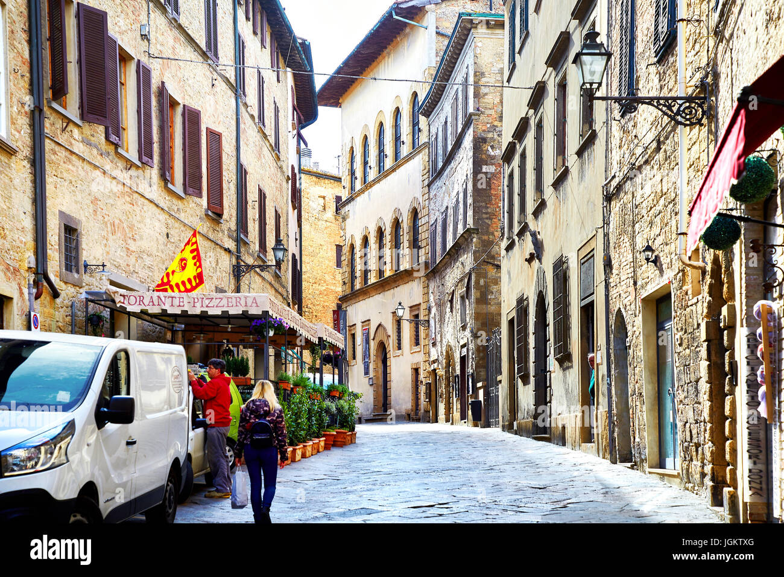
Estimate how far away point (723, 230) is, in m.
7.734
